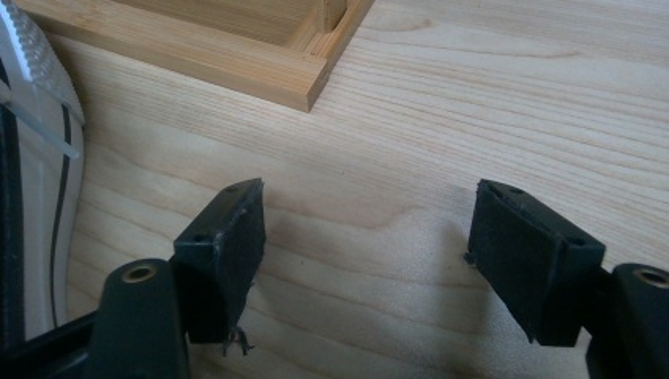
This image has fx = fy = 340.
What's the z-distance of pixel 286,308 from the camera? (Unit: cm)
around 9.9 centimetres

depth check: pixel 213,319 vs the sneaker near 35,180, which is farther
the sneaker near 35,180

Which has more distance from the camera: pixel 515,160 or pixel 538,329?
pixel 515,160

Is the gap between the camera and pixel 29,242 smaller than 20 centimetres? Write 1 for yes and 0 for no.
1

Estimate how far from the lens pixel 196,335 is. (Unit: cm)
around 7.0 centimetres

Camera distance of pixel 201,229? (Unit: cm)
around 6.8 centimetres

